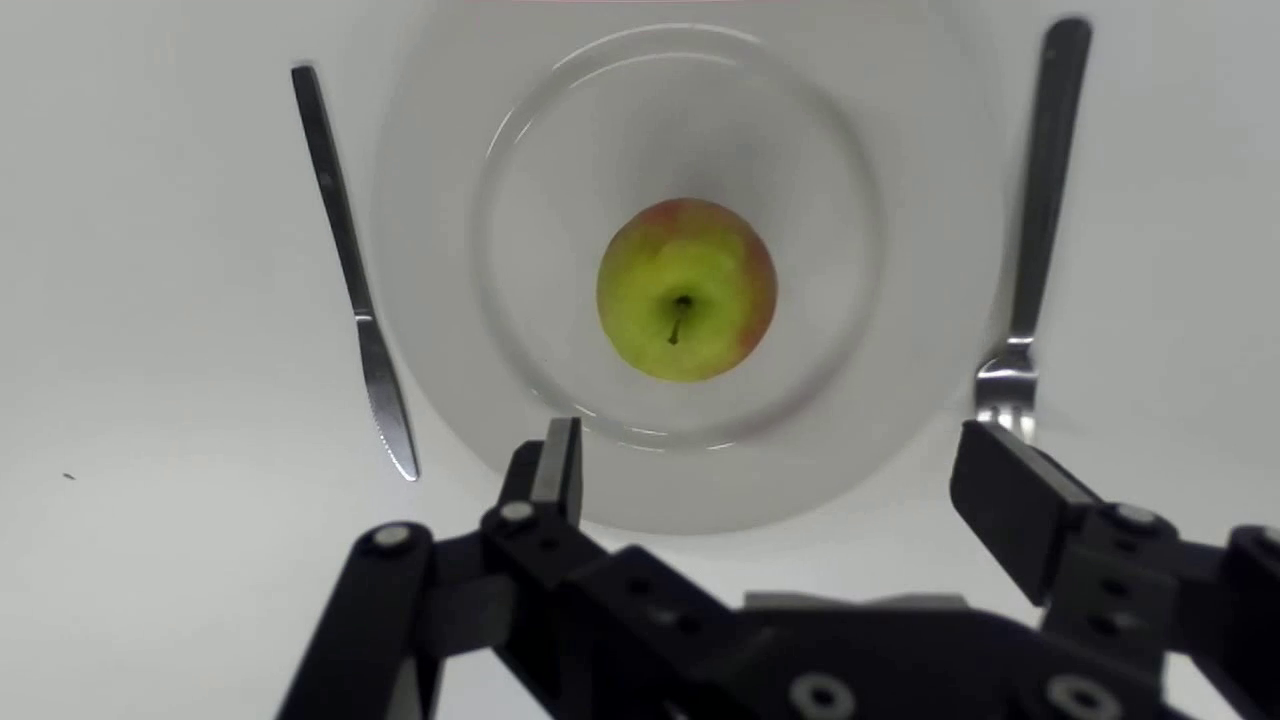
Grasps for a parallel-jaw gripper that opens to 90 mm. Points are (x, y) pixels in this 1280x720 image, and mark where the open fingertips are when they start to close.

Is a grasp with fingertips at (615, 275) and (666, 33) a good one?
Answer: No

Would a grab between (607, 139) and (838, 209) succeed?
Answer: No

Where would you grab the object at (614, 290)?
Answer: [[576, 252], [800, 319]]

